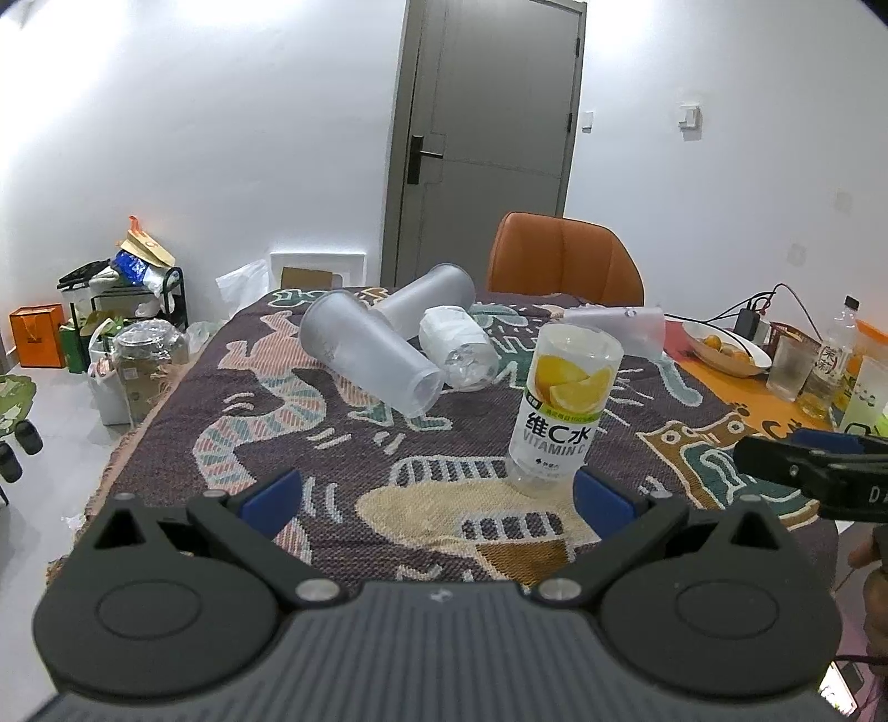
Operator: Would choosing the frosted cup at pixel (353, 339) be an error if the request was for whichever of the frosted cup and the lemon-label bottle at pixel (575, 364) is further right in the image?
Robot: Yes.
Operator: Suppose the frosted cup stays put and the lemon-label bottle at pixel (575, 364) is blown toward it. Would the lemon-label bottle at pixel (575, 364) drift to the right in the photo?
Robot: No.
Operator: If this scene were split into depth-ordered layers for compositing, would the layer for the frosted cup sit above the layer for the lemon-label bottle at pixel (575, 364)?
Robot: No.
